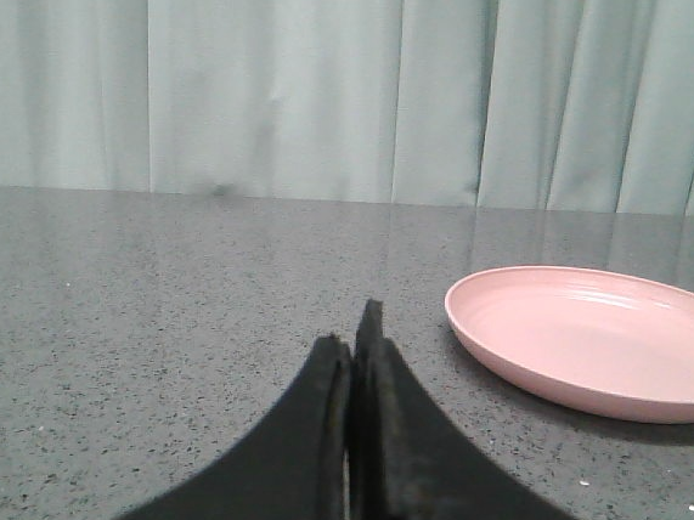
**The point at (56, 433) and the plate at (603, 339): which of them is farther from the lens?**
the plate at (603, 339)

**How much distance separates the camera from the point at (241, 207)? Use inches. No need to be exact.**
about 29 in

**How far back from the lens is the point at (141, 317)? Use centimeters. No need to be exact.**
about 42 cm

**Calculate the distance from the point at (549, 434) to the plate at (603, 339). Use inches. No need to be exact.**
about 5 in

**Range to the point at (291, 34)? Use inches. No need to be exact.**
about 29 in

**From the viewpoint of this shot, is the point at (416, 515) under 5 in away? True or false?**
true

